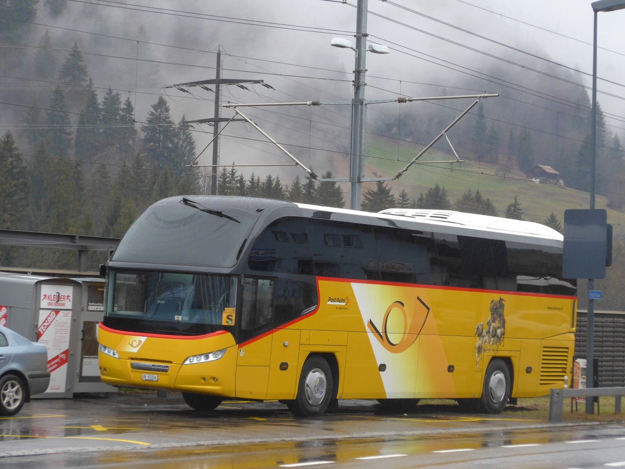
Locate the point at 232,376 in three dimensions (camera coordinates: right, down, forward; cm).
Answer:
(-127, 225, 1499)

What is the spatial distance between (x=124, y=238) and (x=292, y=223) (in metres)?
2.95

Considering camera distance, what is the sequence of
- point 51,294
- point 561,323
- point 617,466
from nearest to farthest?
point 617,466 → point 51,294 → point 561,323

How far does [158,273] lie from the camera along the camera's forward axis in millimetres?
15562

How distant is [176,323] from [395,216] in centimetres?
563

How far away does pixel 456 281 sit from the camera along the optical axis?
19.7 meters

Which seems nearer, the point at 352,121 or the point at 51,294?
the point at 51,294

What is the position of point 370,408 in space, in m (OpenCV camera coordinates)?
(1.28, 3.83, 20.78)

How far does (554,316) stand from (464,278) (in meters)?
3.51

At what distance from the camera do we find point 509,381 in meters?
21.4

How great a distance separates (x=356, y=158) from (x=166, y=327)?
10.6 m

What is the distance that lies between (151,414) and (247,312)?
2512 mm

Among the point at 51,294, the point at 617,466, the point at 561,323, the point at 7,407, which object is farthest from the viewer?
the point at 561,323

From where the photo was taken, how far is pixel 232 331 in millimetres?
15047

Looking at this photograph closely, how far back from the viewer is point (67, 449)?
34.8 feet

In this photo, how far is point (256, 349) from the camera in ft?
50.4

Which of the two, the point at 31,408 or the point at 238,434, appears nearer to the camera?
the point at 238,434

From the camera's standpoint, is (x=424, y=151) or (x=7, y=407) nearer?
(x=7, y=407)

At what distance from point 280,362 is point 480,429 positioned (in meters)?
3.72

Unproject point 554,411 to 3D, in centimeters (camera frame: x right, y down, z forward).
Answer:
(492, 360, 1919)

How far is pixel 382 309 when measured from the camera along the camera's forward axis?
17844mm

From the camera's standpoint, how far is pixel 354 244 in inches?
683

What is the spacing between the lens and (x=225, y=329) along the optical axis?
1503cm
